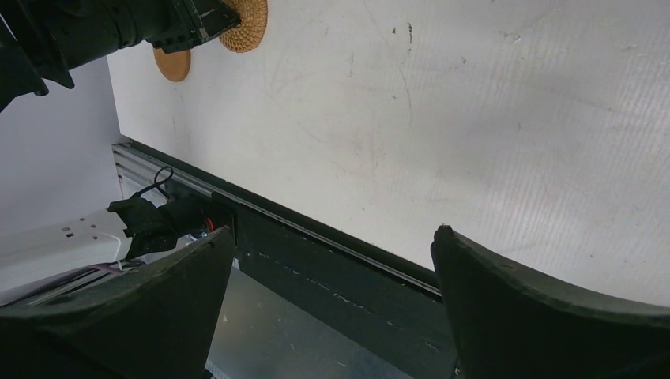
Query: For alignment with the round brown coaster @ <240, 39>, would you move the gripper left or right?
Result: left
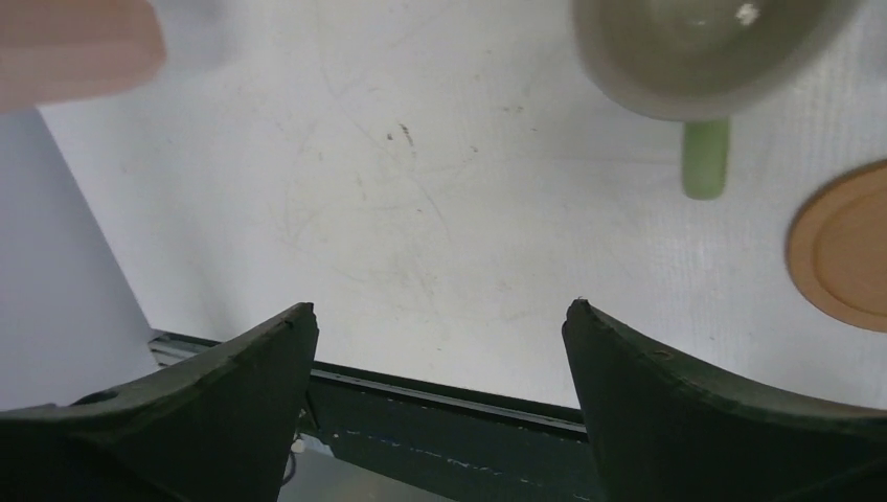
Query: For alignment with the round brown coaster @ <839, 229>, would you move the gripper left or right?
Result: right
